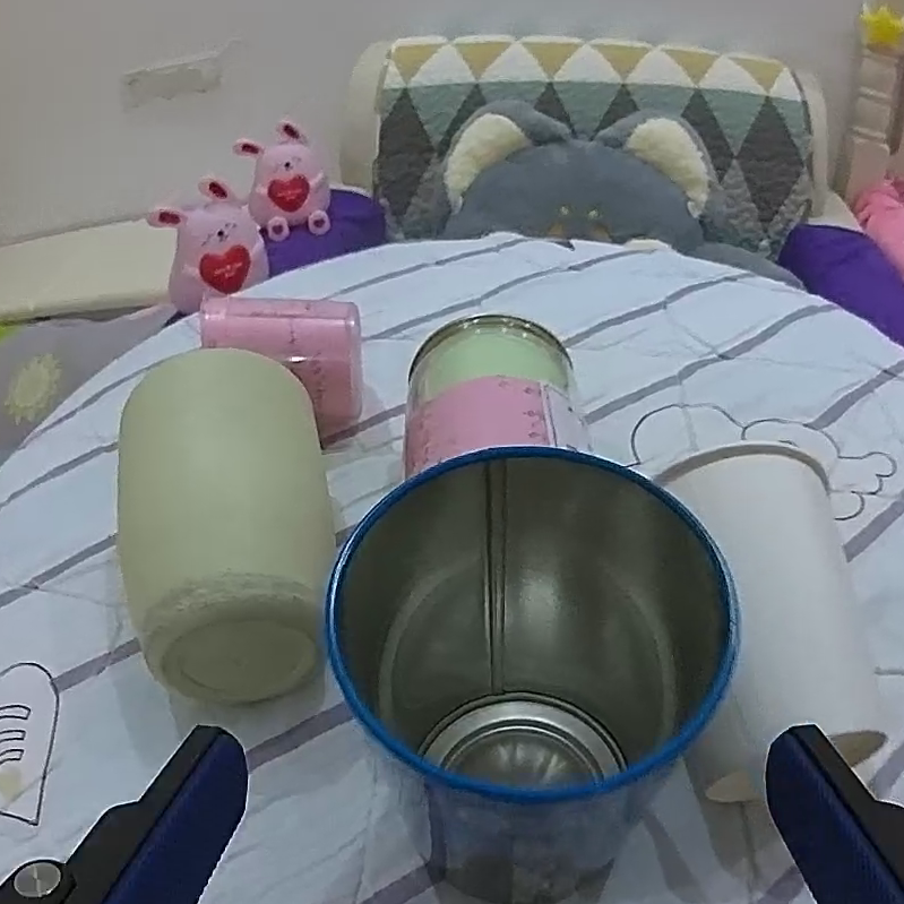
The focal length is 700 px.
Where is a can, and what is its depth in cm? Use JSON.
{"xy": [494, 379], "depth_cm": 22.7}
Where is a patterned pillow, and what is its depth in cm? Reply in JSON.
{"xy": [746, 109], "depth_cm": 84.9}
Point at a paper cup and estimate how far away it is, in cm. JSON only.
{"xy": [758, 502], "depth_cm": 18.3}
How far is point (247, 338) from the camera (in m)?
0.27
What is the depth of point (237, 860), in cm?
17.5
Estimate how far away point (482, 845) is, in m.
0.12
